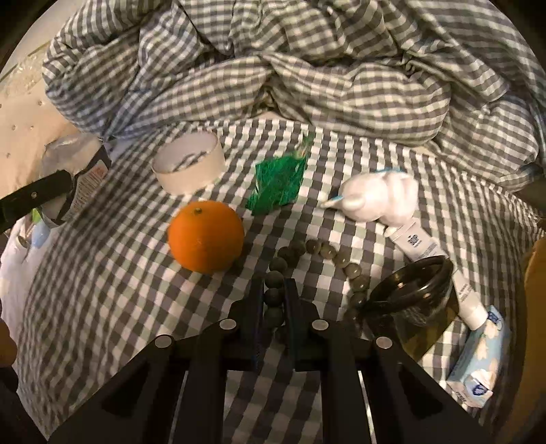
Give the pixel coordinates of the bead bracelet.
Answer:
(316, 270)

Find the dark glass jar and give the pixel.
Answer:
[412,300]

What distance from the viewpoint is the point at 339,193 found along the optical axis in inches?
6.15

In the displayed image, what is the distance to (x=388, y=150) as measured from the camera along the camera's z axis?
8.28 inches

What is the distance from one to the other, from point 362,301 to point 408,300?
0.039m

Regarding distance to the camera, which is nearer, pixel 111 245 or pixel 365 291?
pixel 365 291

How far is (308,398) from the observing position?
0.094 metres

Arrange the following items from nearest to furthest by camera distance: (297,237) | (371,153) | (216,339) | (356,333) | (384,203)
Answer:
(216,339)
(356,333)
(384,203)
(297,237)
(371,153)

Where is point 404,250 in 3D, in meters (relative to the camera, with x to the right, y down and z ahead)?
(0.108, 0.018, 0.148)

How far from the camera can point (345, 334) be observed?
69 millimetres

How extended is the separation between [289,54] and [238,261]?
0.874 ft

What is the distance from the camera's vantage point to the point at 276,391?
0.324ft

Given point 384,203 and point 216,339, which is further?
point 384,203

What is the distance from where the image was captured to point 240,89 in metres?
0.233

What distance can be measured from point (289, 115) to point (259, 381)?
11.84 inches

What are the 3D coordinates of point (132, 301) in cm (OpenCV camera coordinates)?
(-11.3, 5.8, 13.5)

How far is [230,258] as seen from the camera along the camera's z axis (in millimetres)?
138

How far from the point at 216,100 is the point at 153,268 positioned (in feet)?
0.772

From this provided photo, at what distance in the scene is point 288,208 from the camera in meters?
0.179
